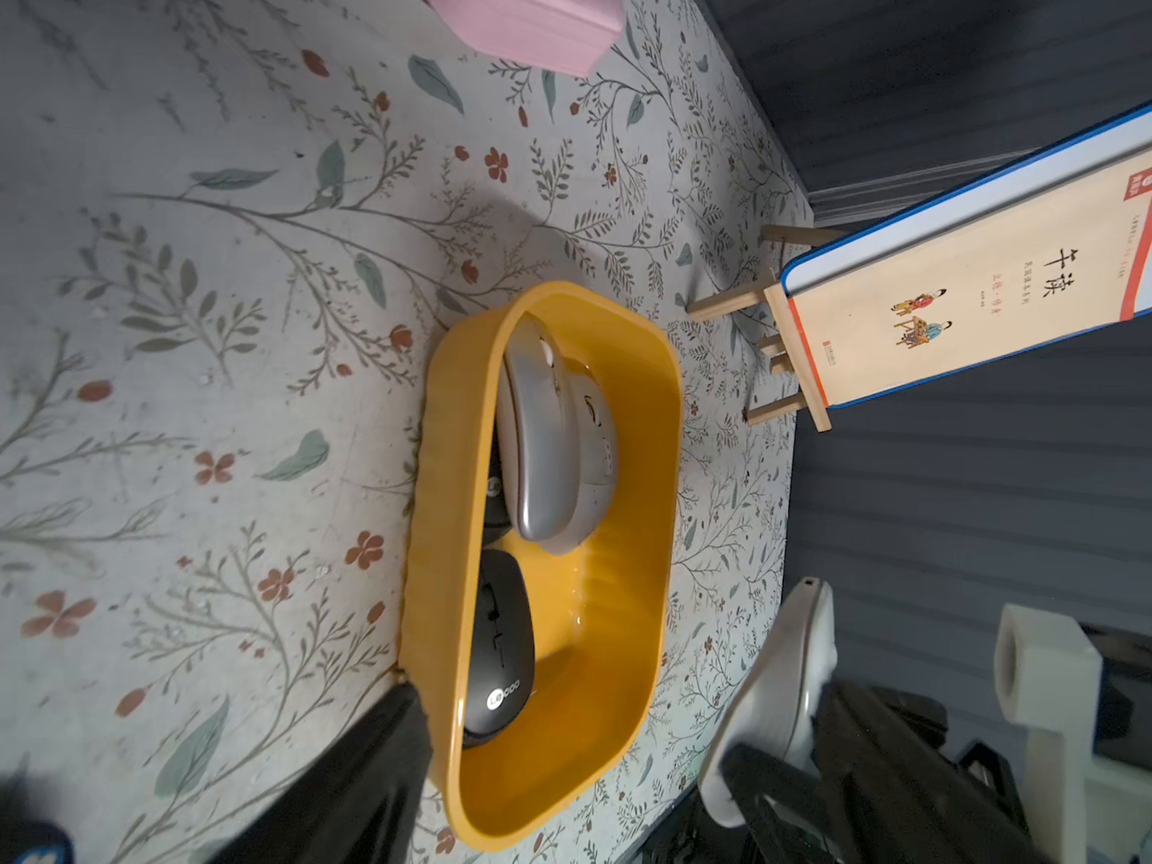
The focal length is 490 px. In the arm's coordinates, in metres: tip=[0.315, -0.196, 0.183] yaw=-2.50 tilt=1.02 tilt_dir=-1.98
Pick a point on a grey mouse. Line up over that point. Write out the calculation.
Grey mouse: at (539, 443)
Going straight down, the gripper lands at: (274, 561)
Gap right in the picture ≈ 0.087 m
Gap up in the picture ≈ 0.041 m
Picture right, in the arm's axes = (cos(yaw), sin(yaw)) = (cos(-2.50), sin(-2.50)) = (-0.801, -0.598)
Picture up, in the arm's axes = (-sin(yaw), cos(yaw)) = (0.598, -0.801)
Move = gap right × picture right + gap up × picture up = 0.087 × (-0.801, -0.598) + 0.041 × (0.598, -0.801) = (-0.045, -0.085) m
Target = tip + move = (0.315, -0.196) + (-0.045, -0.085) = (0.270, -0.281) m
Distance to move = √((-0.045)² + (-0.085)²) = 0.096 m
Lined up before moving (within 0.02 m)? 0.096 ≥ 0.02, so no
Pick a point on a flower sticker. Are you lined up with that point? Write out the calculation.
Flower sticker: at (57, 618)
Going straight down, the gripper lands at: (274, 561)
Gap right in the picture ≈ -0.057 m
Gap up in the picture ≈ -0.003 m
Picture right, in the arm's axes = (cos(yaw), sin(yaw)) = (cos(-2.50), sin(-2.50)) = (-0.801, -0.598)
Picture up, in the arm's axes = (-sin(yaw), cos(yaw)) = (0.598, -0.801)
Move = gap right × picture right + gap up × picture up = -0.057 × (-0.801, -0.598) + (-0.003) × (0.598, -0.801) = (0.044, 0.036) m
Target = tip + move = (0.315, -0.196) + (0.044, 0.036) = (0.359, -0.160) m
Distance to move = √(0.044² + 0.036²) = 0.057 m
Lined up (within 0.02 m)? 0.057 ≥ 0.02, so no
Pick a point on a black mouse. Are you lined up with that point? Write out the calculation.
Black mouse: at (500, 651)
Going straight down, the gripper lands at: (274, 561)
Gap right in the picture ≈ 0.087 m
Gap up in the picture ≈ -0.059 m
Picture right, in the arm's axes = (cos(yaw), sin(yaw)) = (cos(-2.50), sin(-2.50)) = (-0.801, -0.598)
Picture up, in the arm's axes = (-sin(yaw), cos(yaw)) = (0.598, -0.801)
Move = gap right × picture right + gap up × picture up = 0.087 × (-0.801, -0.598) + (-0.059) × (0.598, -0.801) = (-0.105, -0.005) m
Target = tip + move = (0.315, -0.196) + (-0.105, -0.005) = (0.210, -0.201) m
Distance to move = √((-0.105)² + (-0.005)²) = 0.105 m
Lined up (within 0.02 m)? 0.105 ≥ 0.02, so no
